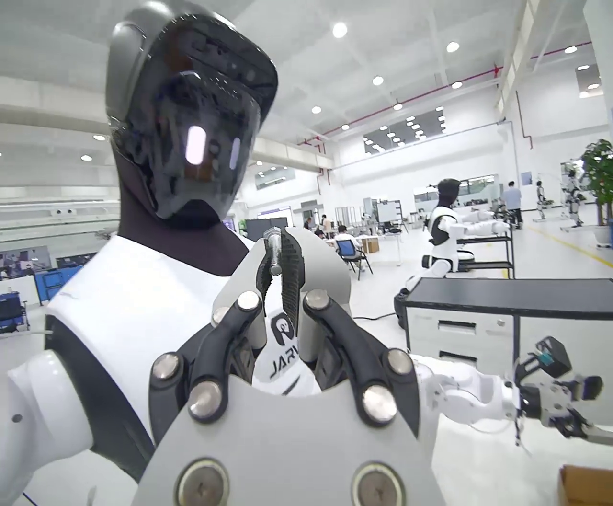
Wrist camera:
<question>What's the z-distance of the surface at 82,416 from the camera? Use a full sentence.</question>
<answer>In this image, the depth of the surface at 82,416 is roughly 16.9 centimeters.</answer>
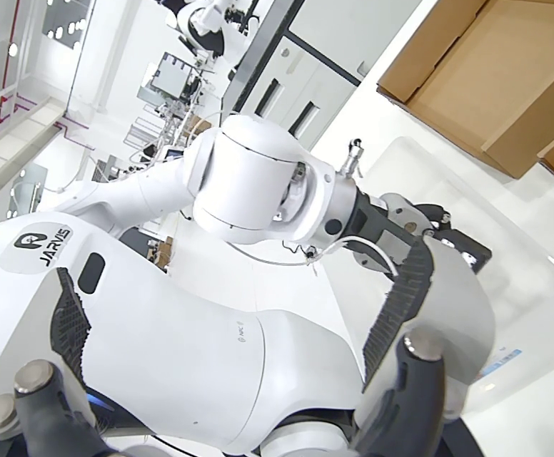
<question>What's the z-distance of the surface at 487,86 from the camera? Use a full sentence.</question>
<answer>In this image, the depth of the surface at 487,86 is roughly 50.5 centimeters.</answer>
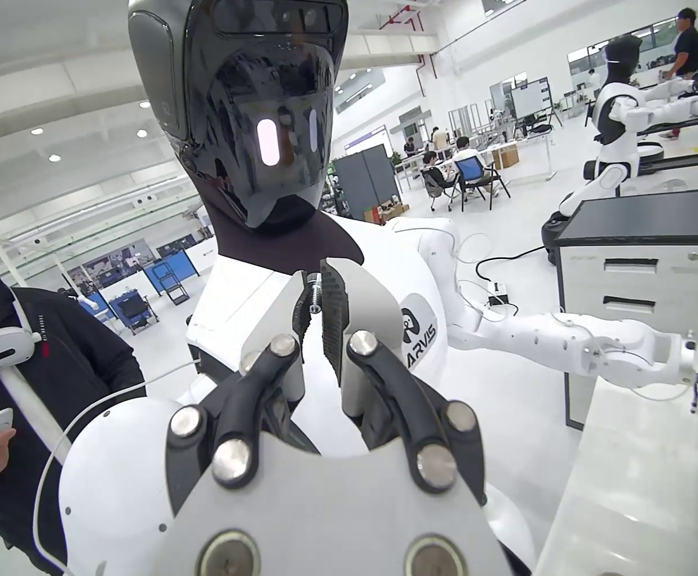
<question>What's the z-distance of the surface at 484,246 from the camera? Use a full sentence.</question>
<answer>In this image, the depth of the surface at 484,246 is roughly 273.2 centimeters.</answer>
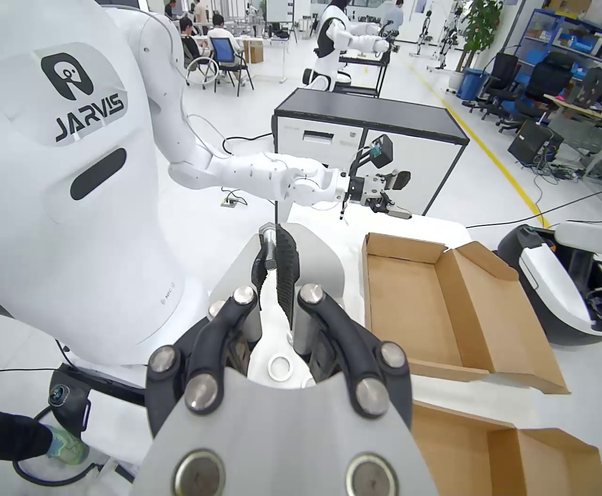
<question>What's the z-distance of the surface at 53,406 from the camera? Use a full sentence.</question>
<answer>In this image, the depth of the surface at 53,406 is roughly 62.3 centimeters.</answer>
